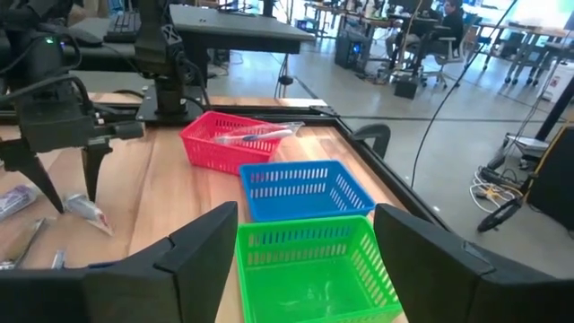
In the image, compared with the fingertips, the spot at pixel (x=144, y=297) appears lower.
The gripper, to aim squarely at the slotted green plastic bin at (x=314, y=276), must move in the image down.
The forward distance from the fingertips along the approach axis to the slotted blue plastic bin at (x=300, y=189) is 0.30 meters.
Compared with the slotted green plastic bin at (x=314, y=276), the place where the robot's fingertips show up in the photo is higher.
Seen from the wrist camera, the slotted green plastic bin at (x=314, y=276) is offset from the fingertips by 0.02 meters to the right.
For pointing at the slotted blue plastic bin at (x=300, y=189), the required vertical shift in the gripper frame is down.
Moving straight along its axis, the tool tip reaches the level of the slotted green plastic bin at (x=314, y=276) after 0.16 meters.
